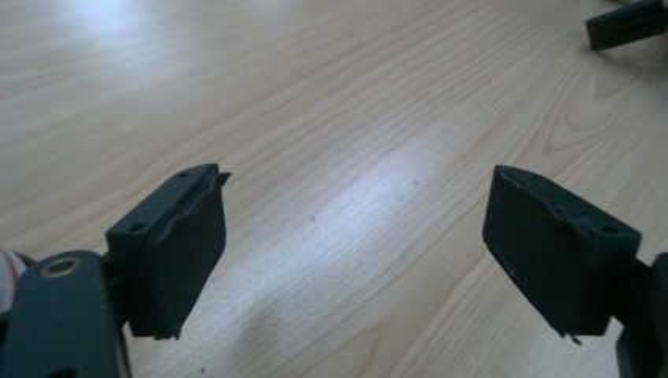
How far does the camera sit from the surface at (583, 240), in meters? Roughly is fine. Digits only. 0.07
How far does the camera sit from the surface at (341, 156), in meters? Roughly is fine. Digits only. 0.18
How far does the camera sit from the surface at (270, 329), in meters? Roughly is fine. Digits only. 0.13
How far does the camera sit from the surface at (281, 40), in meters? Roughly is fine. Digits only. 0.23
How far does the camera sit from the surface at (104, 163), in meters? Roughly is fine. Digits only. 0.17
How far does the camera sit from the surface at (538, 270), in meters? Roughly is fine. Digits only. 0.08
